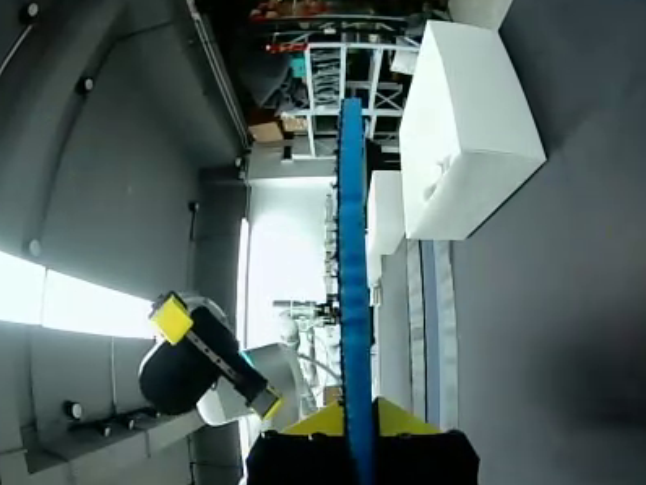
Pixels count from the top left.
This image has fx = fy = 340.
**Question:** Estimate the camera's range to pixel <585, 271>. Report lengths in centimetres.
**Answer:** 32.1 centimetres

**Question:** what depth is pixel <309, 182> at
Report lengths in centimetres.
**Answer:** 516.7 centimetres

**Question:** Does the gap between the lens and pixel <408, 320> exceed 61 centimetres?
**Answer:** yep

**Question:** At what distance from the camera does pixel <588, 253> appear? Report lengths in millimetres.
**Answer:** 315 millimetres

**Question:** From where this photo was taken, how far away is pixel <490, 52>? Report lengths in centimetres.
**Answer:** 47.1 centimetres

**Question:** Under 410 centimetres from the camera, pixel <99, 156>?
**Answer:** yep

